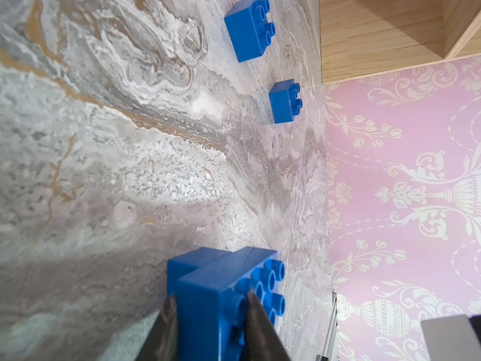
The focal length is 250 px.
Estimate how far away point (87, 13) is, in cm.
8.6
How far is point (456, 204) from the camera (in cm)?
51.2
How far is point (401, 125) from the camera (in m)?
0.558
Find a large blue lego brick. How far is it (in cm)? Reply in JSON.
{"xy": [252, 32], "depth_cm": 17.1}
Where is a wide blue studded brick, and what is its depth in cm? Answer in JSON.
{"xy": [215, 284], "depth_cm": 8.8}
